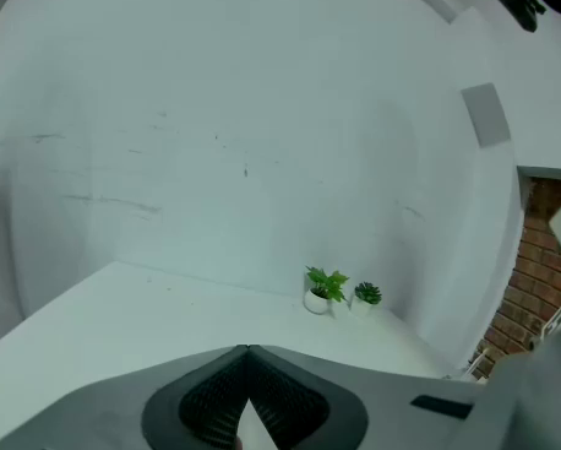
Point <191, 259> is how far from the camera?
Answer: 355 mm.
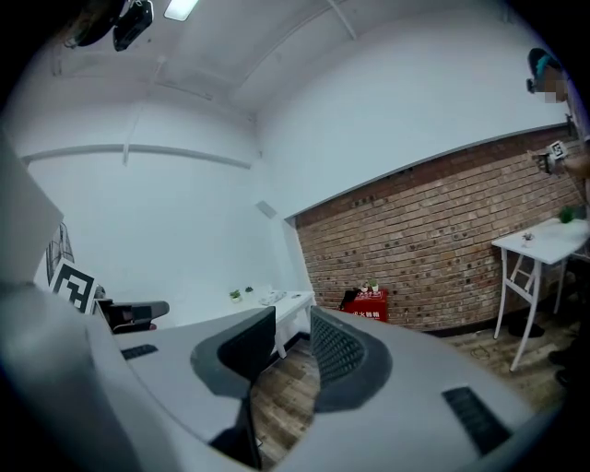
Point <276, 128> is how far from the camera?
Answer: 1330 mm.
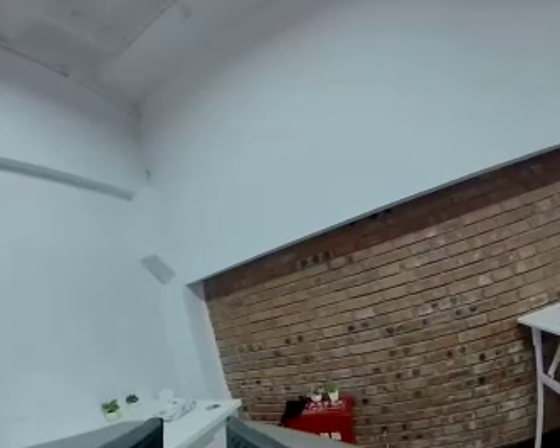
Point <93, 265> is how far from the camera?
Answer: 1066 mm.
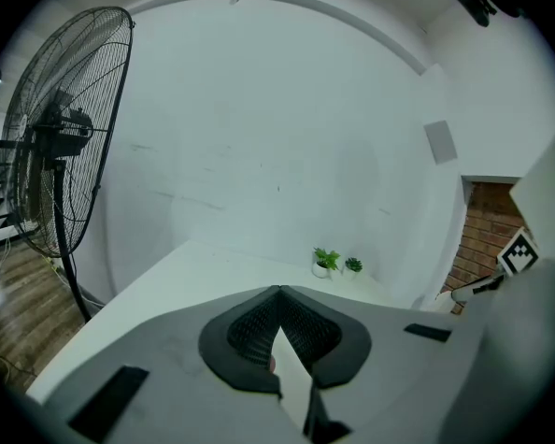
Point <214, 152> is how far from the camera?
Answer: 394 mm.
